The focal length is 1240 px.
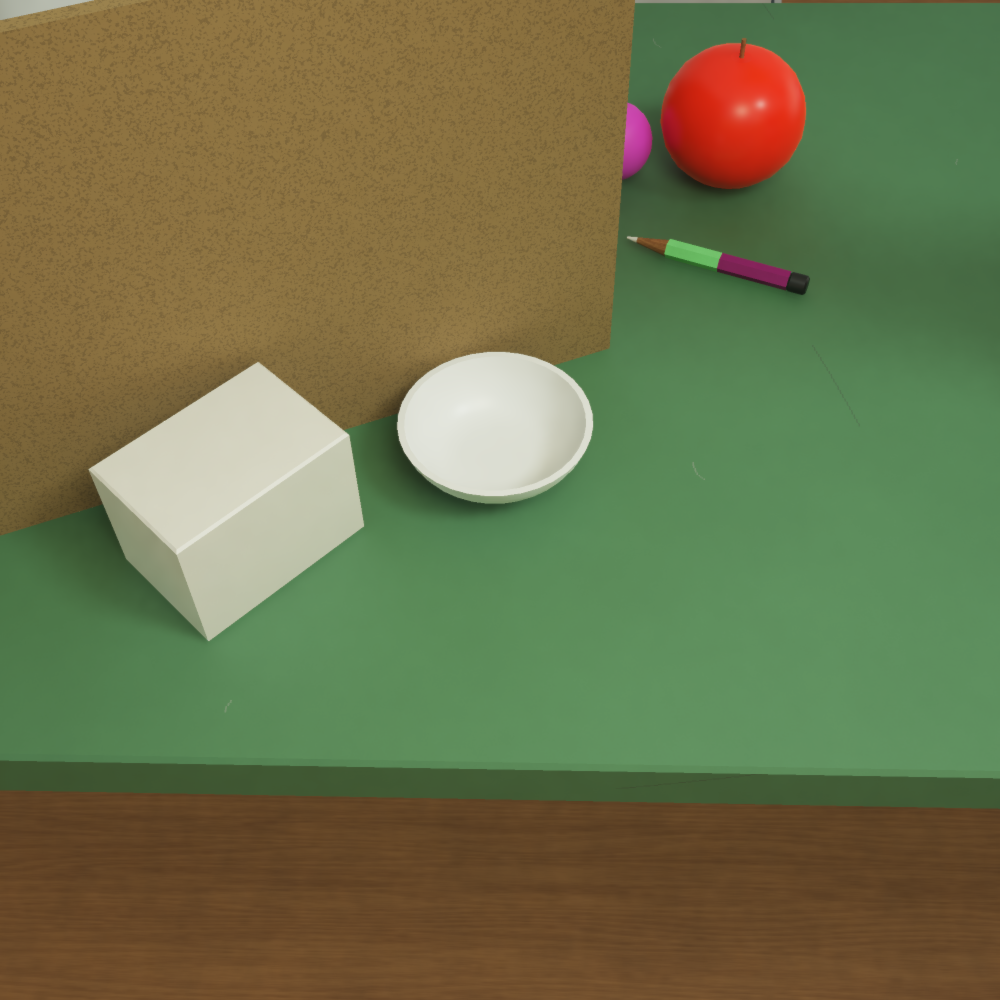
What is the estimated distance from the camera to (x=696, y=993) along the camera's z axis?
124.4 cm

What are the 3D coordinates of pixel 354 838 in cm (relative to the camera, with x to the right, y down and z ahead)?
(-15.9, 37.1, 135.3)

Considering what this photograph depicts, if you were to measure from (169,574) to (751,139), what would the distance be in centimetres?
36.8

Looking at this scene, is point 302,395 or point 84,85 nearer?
point 84,85

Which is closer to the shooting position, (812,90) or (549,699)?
(549,699)

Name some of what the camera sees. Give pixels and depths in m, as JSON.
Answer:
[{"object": "bowl", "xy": [495, 426], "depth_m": 0.569}]

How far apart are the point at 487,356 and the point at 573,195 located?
0.085 m

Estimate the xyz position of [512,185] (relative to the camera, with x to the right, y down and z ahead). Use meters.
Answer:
(0.005, -0.129, 0.507)

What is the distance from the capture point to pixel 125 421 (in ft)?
1.700

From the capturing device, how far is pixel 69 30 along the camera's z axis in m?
0.391

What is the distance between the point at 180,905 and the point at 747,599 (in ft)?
3.252

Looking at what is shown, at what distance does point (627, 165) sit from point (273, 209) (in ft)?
0.850

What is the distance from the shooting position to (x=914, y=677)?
0.486 meters

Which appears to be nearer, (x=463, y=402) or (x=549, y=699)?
(x=549, y=699)

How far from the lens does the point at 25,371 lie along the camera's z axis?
1.574 ft

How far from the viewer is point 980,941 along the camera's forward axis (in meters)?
1.272

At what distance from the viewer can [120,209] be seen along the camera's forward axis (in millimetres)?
444

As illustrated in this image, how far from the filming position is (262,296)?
498 millimetres
